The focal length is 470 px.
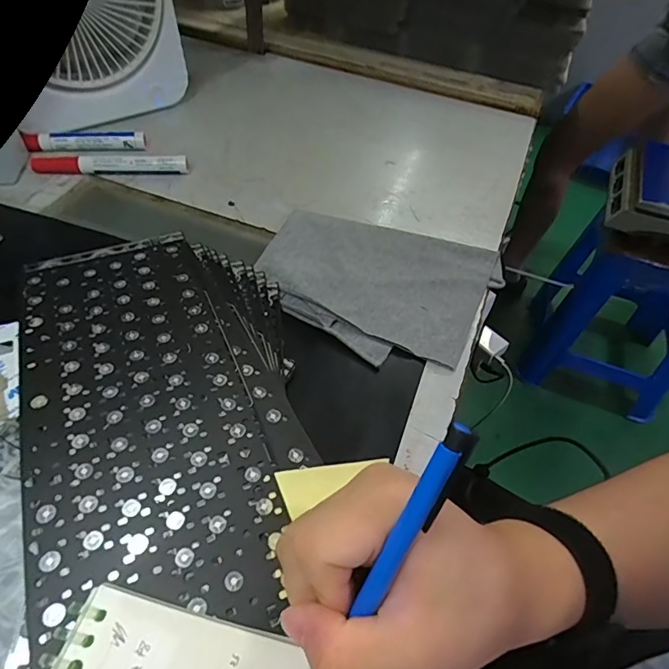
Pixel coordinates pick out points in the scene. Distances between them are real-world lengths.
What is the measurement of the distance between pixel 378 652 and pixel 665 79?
1.433 metres

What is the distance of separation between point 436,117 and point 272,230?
319mm

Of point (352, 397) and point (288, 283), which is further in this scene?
point (288, 283)

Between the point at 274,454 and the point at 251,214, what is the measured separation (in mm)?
243

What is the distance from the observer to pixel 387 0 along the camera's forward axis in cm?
65.0

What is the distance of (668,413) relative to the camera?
4.547 ft

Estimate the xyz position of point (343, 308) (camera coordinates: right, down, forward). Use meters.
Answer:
(0.006, -0.019, 0.349)

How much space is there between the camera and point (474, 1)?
0.617m

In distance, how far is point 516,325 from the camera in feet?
5.624

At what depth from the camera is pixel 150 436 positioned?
0.876 ft

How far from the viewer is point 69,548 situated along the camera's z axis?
225 millimetres

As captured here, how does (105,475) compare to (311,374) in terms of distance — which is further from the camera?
(311,374)

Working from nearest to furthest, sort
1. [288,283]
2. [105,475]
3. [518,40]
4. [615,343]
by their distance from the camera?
[105,475]
[288,283]
[518,40]
[615,343]

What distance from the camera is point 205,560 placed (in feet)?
0.758

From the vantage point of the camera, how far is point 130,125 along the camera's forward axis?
0.519 m

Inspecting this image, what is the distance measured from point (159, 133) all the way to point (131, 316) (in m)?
0.280

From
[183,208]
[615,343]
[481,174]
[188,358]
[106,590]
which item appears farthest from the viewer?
[615,343]

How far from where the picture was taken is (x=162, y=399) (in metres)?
0.284

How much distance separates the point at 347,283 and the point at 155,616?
245 mm

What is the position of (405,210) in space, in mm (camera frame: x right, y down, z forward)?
(67, -116, 443)

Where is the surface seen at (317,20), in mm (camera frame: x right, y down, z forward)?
(-26, -480, 720)

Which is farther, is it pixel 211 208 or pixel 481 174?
pixel 481 174

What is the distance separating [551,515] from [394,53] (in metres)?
0.698
